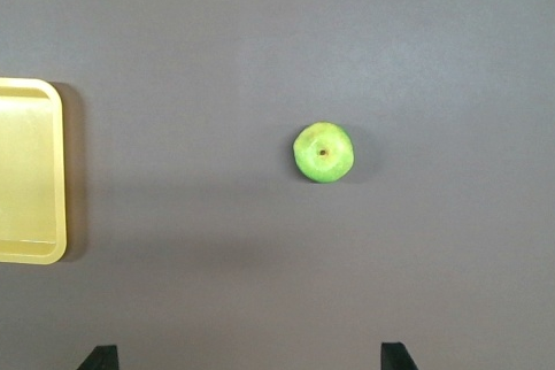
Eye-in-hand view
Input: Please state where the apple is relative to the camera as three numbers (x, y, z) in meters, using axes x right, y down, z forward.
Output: (0.055, -0.050, 0.542)
